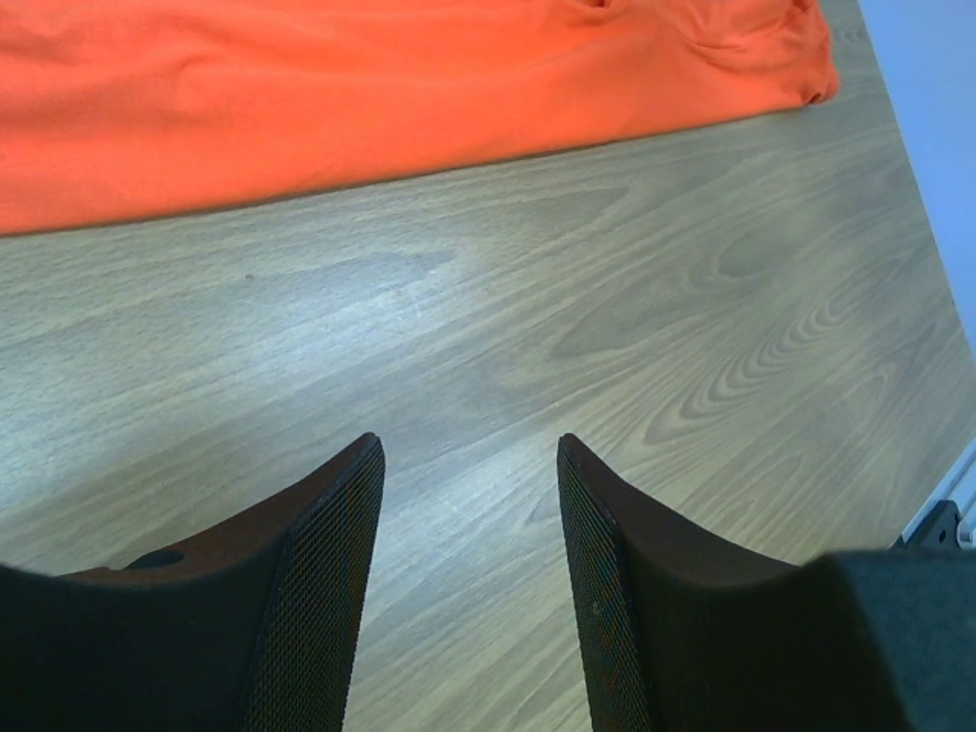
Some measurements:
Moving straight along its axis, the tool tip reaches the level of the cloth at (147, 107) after 0.13 meters.
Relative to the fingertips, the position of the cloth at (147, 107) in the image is higher.
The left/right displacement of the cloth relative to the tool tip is 0.12 meters left.
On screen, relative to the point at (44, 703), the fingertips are higher.
